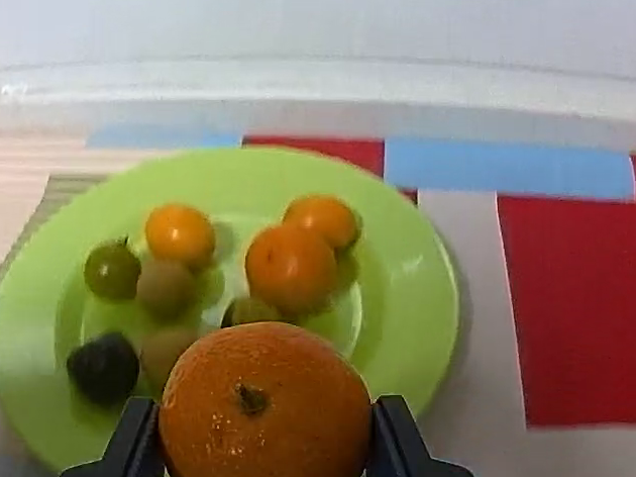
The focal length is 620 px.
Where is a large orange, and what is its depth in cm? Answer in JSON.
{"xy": [266, 424], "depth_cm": 10.0}
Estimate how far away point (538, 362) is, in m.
0.257
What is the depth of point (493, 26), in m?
0.320
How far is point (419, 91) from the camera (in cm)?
34.7
